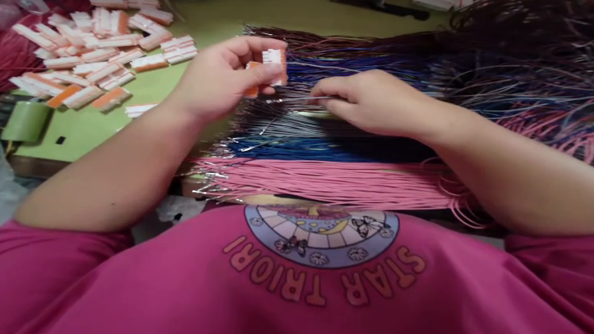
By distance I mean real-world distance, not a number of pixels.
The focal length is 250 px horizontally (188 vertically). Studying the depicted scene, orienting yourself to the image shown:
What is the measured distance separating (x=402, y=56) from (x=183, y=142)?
0.31 meters

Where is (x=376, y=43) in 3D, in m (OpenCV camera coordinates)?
(0.109, -0.218, 0.300)

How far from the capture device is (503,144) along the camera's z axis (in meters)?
0.20

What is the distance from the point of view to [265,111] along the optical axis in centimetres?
29.6

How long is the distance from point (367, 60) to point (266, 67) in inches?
6.95

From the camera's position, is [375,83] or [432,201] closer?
[375,83]

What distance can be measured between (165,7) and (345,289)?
478 millimetres

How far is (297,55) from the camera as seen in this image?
0.30 meters

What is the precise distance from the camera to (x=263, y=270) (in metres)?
0.20

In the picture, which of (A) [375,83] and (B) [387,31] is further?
(B) [387,31]

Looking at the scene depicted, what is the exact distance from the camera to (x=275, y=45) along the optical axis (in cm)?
20.5

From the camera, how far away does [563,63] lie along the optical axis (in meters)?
0.23

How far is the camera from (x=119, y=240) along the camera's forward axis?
0.27m

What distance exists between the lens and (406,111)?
20.2 cm

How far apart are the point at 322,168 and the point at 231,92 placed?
159mm

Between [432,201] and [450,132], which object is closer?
[450,132]

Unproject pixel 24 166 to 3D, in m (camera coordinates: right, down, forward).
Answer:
(-0.348, -0.001, 0.313)

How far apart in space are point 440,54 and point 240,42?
26.5 cm

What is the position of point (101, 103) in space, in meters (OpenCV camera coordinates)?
(-0.251, -0.105, 0.293)

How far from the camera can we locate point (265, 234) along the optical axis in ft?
0.72

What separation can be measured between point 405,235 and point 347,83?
0.17 metres
